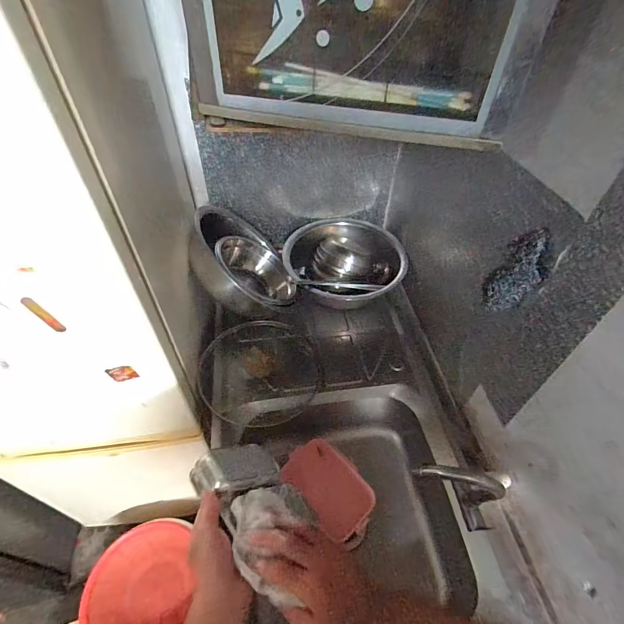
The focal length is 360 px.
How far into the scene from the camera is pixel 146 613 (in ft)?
3.41

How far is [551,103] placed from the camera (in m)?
0.48

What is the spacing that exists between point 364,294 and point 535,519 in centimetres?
60.4

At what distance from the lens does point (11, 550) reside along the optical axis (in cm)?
117.4

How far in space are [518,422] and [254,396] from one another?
20.82 inches

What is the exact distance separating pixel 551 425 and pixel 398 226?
70.3cm

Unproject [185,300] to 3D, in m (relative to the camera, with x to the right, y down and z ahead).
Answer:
(-0.278, -0.025, 0.796)

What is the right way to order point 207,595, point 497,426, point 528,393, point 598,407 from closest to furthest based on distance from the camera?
point 207,595
point 598,407
point 528,393
point 497,426

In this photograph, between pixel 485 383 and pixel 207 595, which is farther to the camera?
pixel 485 383

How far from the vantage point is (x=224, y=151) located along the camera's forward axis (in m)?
0.94

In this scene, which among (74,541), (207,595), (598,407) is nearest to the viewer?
(207,595)

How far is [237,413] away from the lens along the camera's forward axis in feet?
2.67

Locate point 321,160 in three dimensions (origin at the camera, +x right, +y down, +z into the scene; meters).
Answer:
(0.026, -0.420, 1.004)

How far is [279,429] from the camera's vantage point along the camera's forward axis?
0.83 m

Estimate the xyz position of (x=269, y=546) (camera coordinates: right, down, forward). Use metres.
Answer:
(-0.045, 0.250, 0.388)

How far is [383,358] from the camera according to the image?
930mm

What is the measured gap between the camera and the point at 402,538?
77.5 centimetres

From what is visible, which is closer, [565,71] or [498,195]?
[565,71]

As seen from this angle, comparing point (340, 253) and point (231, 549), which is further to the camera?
point (340, 253)

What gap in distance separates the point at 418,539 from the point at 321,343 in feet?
1.57

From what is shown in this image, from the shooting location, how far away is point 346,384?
2.865ft

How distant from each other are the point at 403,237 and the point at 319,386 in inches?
20.02

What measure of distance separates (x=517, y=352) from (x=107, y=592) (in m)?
1.19
